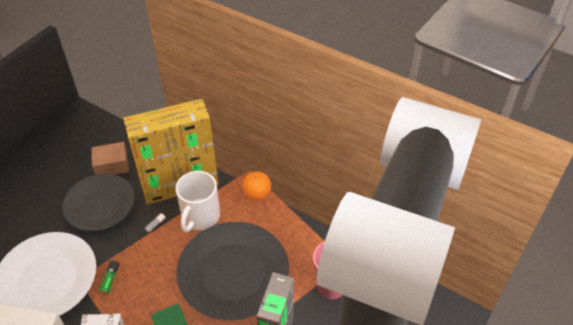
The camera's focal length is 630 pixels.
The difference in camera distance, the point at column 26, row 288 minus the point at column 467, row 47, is -3.4 feet.
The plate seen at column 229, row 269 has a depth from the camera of 4.2 feet.
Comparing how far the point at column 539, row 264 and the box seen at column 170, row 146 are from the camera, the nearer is the box seen at column 170, row 146.
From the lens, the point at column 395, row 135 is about 2.9 feet away.
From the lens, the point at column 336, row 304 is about 4.1 feet away.
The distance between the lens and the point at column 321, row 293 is 4.1 feet.
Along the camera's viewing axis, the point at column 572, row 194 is 8.0 feet out.
